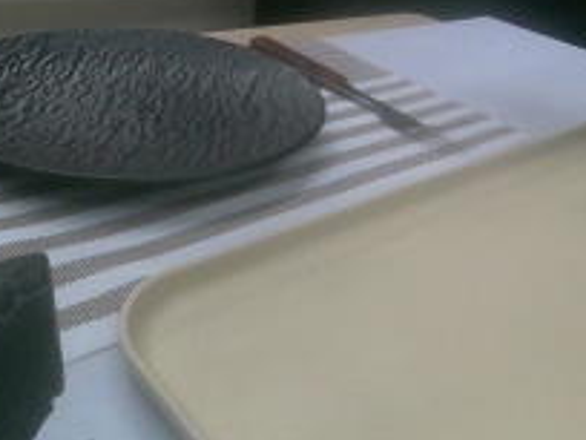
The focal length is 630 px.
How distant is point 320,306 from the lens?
236mm

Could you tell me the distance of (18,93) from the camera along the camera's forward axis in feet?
1.131

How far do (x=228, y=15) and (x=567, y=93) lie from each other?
57.54 inches

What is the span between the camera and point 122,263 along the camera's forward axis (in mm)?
246

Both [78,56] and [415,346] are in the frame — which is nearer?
[415,346]

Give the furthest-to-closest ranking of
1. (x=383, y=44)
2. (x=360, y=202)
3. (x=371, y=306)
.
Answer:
(x=383, y=44), (x=360, y=202), (x=371, y=306)

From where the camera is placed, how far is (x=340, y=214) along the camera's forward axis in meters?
0.279

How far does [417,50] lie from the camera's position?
1.831ft

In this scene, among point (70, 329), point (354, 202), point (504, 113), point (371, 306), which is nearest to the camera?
point (70, 329)

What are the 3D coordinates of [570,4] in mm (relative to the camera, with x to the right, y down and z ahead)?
(431, -335, 975)

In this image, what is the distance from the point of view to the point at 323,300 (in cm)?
23.9

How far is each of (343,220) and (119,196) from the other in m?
0.104

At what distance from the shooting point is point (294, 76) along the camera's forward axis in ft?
1.280

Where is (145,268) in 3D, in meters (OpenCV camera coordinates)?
(-0.058, 0.019, 0.246)

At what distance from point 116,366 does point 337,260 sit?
10.3 cm

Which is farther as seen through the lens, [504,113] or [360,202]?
[504,113]

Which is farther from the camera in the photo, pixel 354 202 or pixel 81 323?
pixel 354 202

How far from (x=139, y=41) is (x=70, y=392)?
290 mm

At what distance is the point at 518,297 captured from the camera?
25.6 centimetres

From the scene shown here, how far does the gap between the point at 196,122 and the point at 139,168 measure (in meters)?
0.067

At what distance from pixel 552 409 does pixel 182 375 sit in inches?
4.84

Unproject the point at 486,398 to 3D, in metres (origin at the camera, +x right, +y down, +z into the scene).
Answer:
(0.065, 0.059, 0.206)

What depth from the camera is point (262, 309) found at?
0.754ft
